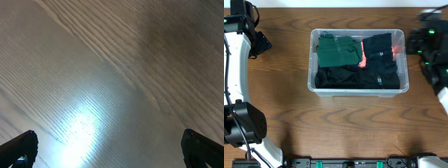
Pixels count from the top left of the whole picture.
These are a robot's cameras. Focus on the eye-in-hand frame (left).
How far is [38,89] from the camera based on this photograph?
30.5 cm

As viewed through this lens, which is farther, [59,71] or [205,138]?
[59,71]

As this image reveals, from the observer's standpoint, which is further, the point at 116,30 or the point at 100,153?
the point at 100,153

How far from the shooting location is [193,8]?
0.864 feet

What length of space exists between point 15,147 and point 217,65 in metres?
0.308

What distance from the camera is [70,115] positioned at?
30.3cm

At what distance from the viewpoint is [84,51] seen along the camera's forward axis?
28.9 cm

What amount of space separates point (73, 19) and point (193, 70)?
0.790ft

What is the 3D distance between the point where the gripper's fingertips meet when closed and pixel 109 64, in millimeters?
204

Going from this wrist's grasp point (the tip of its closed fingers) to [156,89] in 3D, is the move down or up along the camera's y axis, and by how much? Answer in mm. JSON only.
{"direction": "up", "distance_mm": 25}

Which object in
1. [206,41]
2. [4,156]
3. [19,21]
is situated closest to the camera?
[4,156]

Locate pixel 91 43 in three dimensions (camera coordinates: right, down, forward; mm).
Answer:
(-39, -77, 287)

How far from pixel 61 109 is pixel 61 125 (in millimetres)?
35

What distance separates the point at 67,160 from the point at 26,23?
295 millimetres

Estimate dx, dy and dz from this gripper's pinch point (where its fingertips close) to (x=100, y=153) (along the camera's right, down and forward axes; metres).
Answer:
(-0.019, 0.106, 0.208)

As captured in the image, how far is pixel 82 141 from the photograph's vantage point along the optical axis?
0.305 metres

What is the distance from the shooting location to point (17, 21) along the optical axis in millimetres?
298

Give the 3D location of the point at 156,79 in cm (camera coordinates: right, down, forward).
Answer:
(8.1, -0.8, 28.0)

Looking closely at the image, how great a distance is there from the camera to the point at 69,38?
290 mm

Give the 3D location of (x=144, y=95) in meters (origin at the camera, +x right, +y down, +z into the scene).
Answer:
(0.059, 0.021, 0.285)

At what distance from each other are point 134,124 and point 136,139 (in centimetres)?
2.9

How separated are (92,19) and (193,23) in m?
0.179

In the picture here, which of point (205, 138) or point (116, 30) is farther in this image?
point (116, 30)

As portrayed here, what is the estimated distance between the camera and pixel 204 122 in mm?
278

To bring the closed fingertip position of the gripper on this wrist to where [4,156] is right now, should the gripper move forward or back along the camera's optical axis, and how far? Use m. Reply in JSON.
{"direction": "back", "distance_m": 0.030}

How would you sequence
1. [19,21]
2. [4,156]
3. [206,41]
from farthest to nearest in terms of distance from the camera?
[19,21] → [206,41] → [4,156]

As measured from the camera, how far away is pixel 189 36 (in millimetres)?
268
